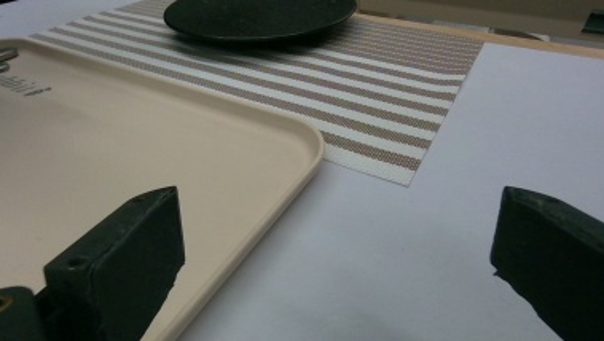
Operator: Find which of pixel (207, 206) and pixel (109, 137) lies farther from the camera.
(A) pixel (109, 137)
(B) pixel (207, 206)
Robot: (A)
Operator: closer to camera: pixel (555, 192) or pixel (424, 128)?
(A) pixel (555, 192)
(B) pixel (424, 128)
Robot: (A)
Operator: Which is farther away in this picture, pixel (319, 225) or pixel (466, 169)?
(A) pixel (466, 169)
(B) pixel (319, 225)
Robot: (A)
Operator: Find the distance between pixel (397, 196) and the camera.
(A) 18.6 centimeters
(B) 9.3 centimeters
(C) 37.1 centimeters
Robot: (A)
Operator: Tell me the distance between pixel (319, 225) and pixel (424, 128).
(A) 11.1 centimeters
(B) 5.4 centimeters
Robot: (A)
